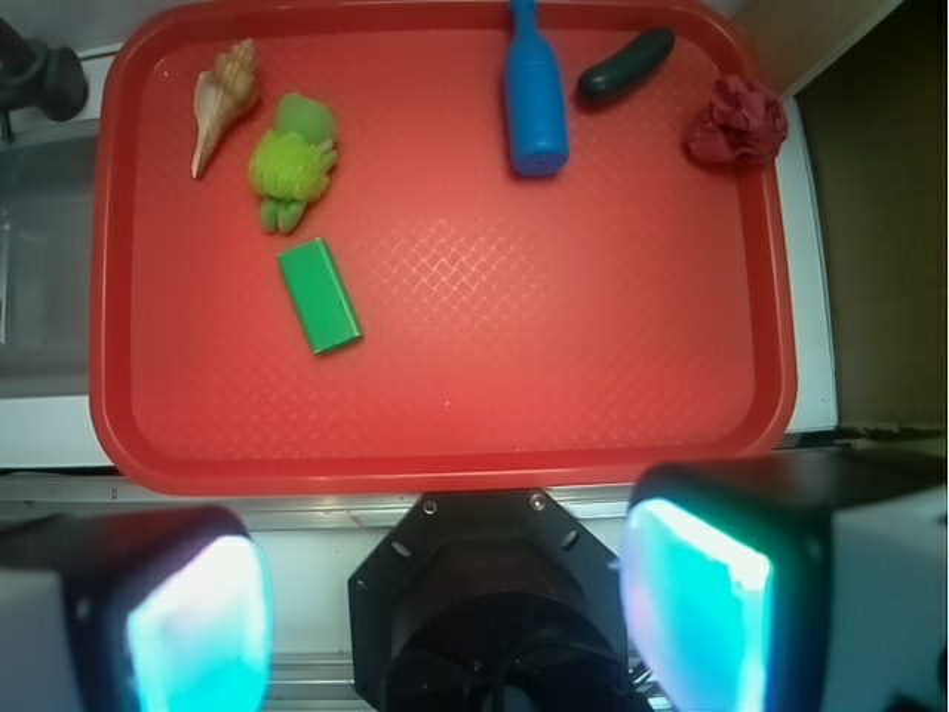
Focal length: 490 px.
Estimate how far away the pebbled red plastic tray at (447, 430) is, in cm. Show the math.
Physical size ~ 40.9 cm
Edges: (95, 247), (783, 247)
Size in pixels = 783 - 95 = 688 px
Depth = focal length * physical size / size in pixels = 490 * 40.9 / 688 = 29.1 cm
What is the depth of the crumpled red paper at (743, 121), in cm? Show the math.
Physical size ~ 4.6 cm
Edges: (718, 164), (764, 89)
Size in pixels = sqrt((764 - 718)**2 + (164 - 89)**2) = 88 px
Depth = focal length * physical size / size in pixels = 490 * 4.6 / 88 = 25.6 cm
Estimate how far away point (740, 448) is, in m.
0.281
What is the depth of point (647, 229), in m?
0.299
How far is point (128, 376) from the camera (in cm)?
28.2
